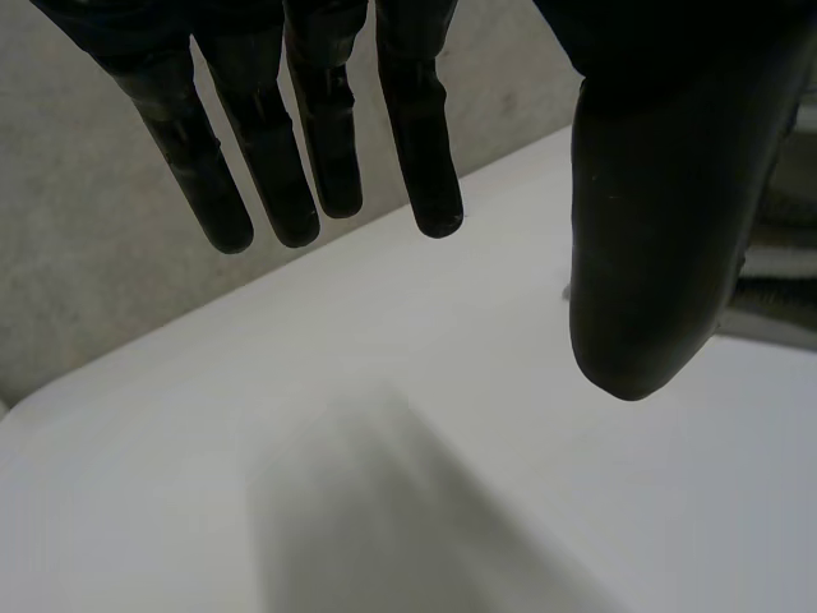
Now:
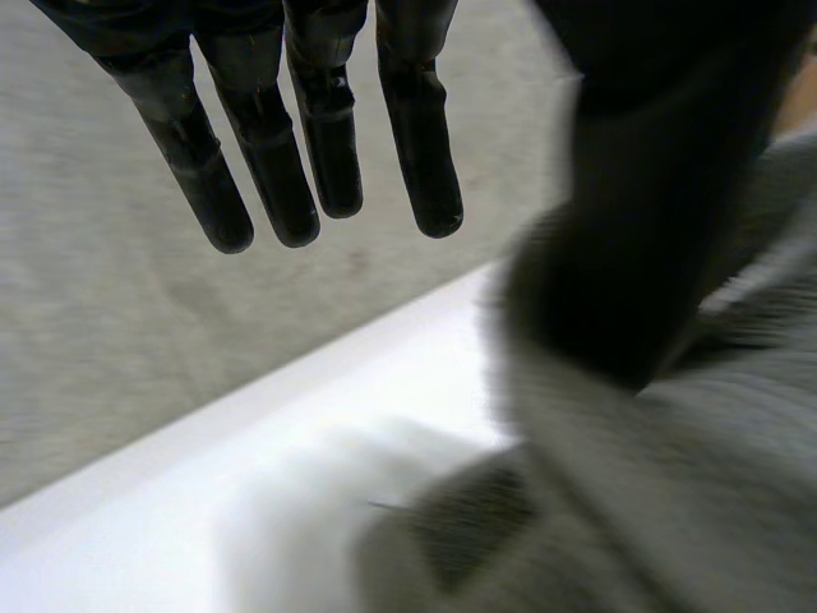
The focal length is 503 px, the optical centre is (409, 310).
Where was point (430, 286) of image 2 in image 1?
[560, 125]
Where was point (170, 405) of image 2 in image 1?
[382, 204]
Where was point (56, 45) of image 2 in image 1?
out of view
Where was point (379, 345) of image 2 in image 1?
[532, 167]
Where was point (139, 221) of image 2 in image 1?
[365, 68]
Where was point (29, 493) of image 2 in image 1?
[307, 252]
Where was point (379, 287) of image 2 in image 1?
[522, 125]
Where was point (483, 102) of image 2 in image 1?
out of view
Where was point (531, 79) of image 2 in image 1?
out of view
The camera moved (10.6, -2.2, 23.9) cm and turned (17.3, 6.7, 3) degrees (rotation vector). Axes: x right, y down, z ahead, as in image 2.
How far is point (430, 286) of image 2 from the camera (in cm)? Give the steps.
Same point in image 1: (560, 125)
Lens distortion: small
With the camera's turn undone = (560, 125) rotated by (-17.3, -6.7, -3) degrees = (485, 282)
Parallax in x = 485 - 430 = 55 px
Pixels from centre = 485 - 409 = 76 px
Depth = (focal length * move right - pixels from centre * move ahead) / parallax = (503 * 10.6 - 76 * 23.9) / 55 = (5331.8 - 1816.4) / 55 = 3515.4 / 55 = 63.9 cm
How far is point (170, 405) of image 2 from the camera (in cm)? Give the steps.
Same point in image 1: (382, 204)
Lens distortion: small
With the camera's turn undone = (382, 204) rotated by (-17.3, -6.7, -3) degrees = (321, 360)
Parallax in x = 321 - 170 = 151 px
Pixels from centre = 321 - 409 = -88 px
Depth = (focal length * move right - pixels from centre * move ahead) / parallax = (503 * 10.6 - (-88) * 23.9) / 151 = (5331.8 - (-2103.2)) / 151 = 7435 / 151 = 49.2 cm
